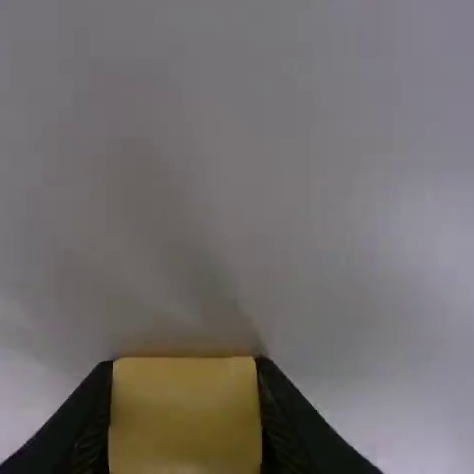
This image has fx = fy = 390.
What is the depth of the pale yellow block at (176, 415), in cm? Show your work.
Physical size ≈ 3.0 cm
Opposite edges: (111, 415), (259, 415)
Size in pixels = 259 - 111 = 148 px
Depth = focal length × physical size / size in pixels = 390 × 3.0 / 148 = 7.9 cm
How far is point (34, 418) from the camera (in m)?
0.111
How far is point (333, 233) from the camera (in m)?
0.072
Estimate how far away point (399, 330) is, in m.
0.085
